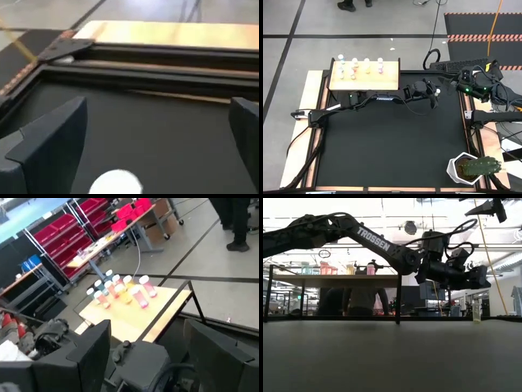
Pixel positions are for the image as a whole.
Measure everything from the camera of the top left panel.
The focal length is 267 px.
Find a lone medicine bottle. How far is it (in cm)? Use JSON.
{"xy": [115, 191], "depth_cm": 12.8}
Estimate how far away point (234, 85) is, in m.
0.26
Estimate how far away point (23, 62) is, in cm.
205.5
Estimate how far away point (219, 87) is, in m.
0.26
